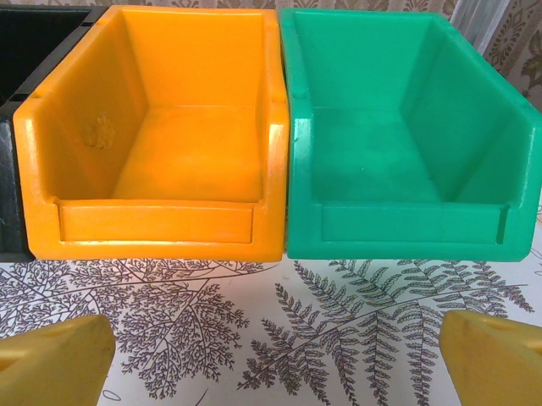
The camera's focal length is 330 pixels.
Q1. Quick sanity check: is the yellow-orange bin at (x=151, y=139) closer than 400 mm to the end effector tips?
A1. Yes.

